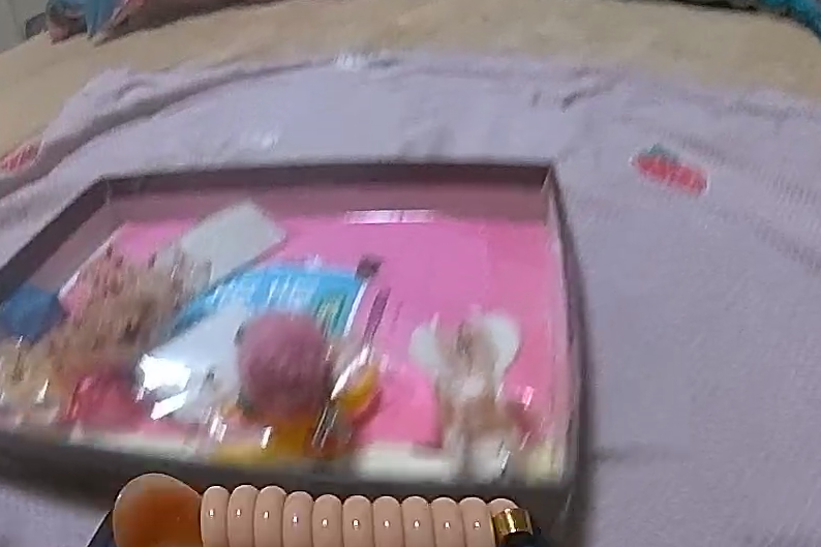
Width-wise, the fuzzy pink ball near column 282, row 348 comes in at 3.2 cm.
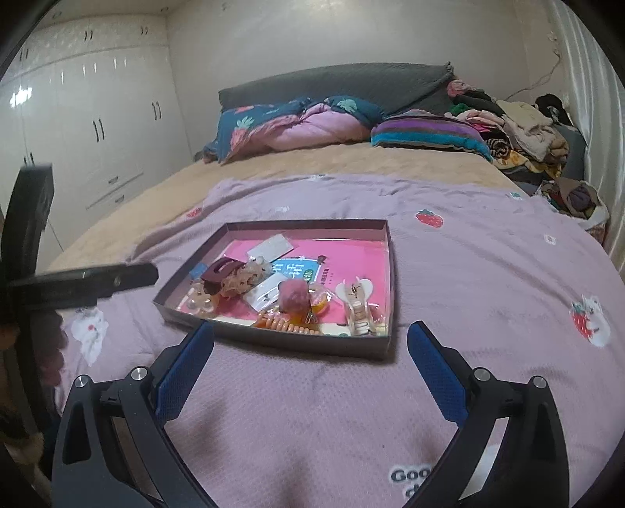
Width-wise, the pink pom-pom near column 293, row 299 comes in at 3.2 cm.
